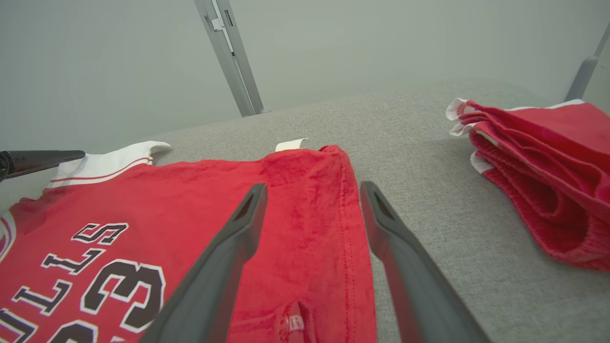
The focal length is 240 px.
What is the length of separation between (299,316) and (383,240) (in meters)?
0.073

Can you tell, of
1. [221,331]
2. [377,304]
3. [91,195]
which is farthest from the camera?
[91,195]

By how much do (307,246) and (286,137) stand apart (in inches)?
6.51

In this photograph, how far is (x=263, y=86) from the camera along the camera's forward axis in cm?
67.8

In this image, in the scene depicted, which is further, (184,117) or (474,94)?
(184,117)

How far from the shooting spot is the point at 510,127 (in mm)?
157

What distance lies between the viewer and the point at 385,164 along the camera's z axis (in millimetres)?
228

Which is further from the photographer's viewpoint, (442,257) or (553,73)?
(553,73)

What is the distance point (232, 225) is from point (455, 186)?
186 mm

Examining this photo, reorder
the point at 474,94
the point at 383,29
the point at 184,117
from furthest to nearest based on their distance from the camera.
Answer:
the point at 184,117
the point at 383,29
the point at 474,94

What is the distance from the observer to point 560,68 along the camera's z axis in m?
0.627

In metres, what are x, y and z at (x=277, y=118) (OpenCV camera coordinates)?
(-0.043, -0.082, 0.368)

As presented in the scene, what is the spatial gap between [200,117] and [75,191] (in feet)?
1.564

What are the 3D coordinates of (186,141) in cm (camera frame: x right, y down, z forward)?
(-18.2, -4.5, 36.1)

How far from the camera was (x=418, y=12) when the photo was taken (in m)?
0.556

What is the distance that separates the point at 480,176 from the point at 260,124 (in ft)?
0.919

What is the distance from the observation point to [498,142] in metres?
0.152

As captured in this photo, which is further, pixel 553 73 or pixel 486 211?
pixel 553 73

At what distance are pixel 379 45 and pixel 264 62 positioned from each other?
30.6cm

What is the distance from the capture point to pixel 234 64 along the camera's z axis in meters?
0.634

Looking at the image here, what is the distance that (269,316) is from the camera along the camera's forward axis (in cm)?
13.8

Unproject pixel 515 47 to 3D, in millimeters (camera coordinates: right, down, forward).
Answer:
(559, -329, 598)

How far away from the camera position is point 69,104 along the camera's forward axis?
2.262 ft
